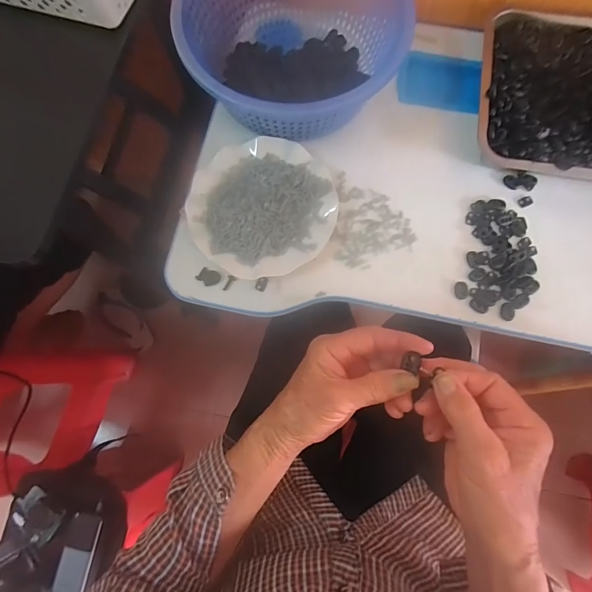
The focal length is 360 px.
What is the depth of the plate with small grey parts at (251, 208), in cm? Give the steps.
Edge pixels: (184, 208), (338, 208)
True size ≈ 19.6 cm
Size in pixels = 338 − 184 = 154 px
Distance from the camera = focal length × true size / size in pixels = 360 × 19.6 / 154 = 45.8 cm
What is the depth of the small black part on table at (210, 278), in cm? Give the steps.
Edge pixels: (200, 270), (218, 283)
True size ≈ 2.8 cm
Size in pixels = √((218 − 200)² + (283 − 270)²) = 22 px
Distance from the camera = focal length × true size / size in pixels = 360 × 2.8 / 22 = 45.8 cm
